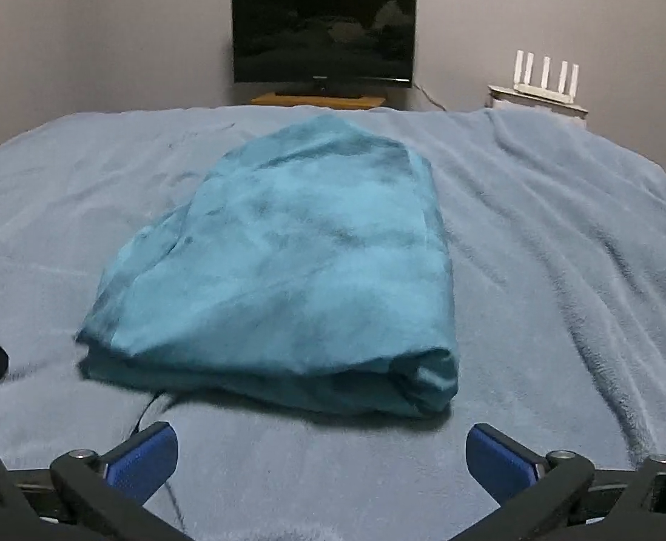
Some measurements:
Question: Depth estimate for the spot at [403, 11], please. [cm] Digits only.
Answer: 169.3

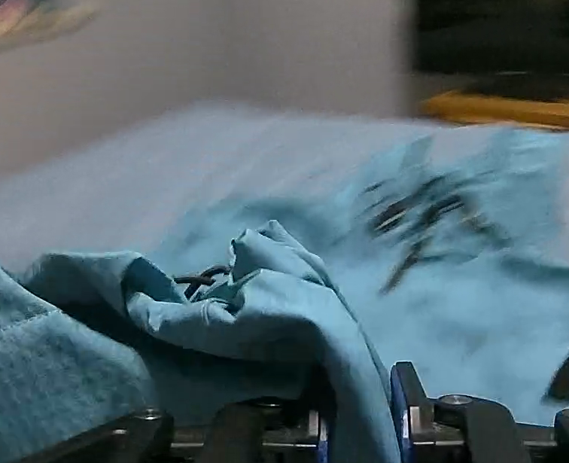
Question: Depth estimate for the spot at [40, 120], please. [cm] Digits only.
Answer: 224.4

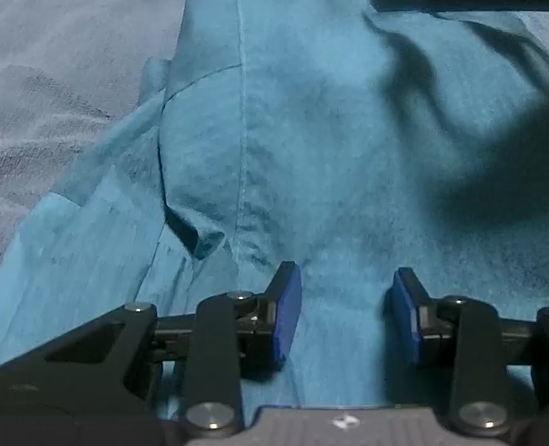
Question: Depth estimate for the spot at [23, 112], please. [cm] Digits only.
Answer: 28.5

